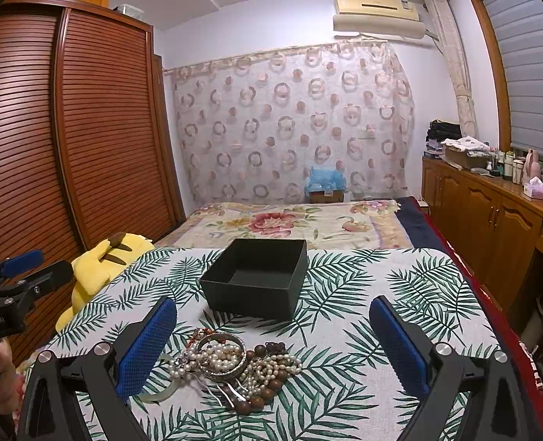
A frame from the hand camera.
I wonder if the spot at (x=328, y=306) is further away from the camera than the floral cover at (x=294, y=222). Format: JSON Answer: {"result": false}
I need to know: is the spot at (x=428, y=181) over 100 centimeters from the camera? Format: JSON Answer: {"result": true}
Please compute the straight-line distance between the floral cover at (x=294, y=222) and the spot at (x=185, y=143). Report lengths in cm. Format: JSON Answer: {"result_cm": 160.8}
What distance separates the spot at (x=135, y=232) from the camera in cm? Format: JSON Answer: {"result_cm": 110.8}
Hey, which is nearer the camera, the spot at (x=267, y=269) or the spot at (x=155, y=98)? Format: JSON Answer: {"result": "spot at (x=267, y=269)"}
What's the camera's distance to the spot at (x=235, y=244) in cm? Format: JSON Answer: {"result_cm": 41.0}
